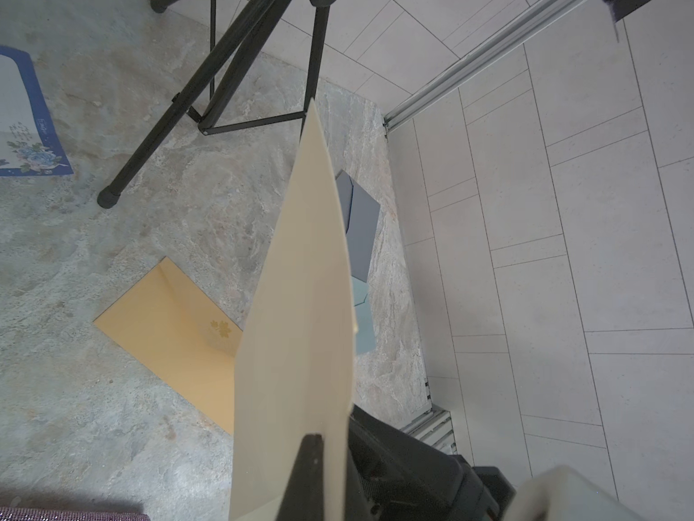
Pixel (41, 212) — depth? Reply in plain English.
Close to 301 mm.
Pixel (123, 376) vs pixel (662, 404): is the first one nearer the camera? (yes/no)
yes
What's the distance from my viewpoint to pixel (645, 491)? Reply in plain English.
Pixel (645, 491) sits about 532 mm away.
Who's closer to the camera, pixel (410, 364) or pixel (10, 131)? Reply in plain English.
Pixel (10, 131) is closest.
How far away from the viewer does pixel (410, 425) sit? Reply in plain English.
Estimated at 658 mm.
